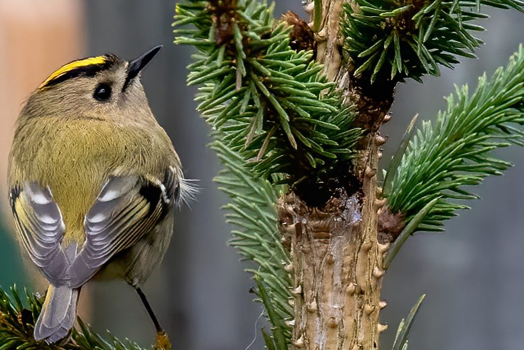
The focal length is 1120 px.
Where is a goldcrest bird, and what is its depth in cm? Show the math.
Pixel: (91, 184)
Endpoints: (63, 336), (101, 56)
Size in the image = sqrt((101 - 63)^2 + (336 - 56)^2) = 283 px
Actual size: about 8.0 cm
Depth = focal length * actual size / size in the image = 1120 * 8.0 / 283 = 31.7 cm
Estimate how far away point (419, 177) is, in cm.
23.4
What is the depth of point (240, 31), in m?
0.197
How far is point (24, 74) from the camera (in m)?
0.432
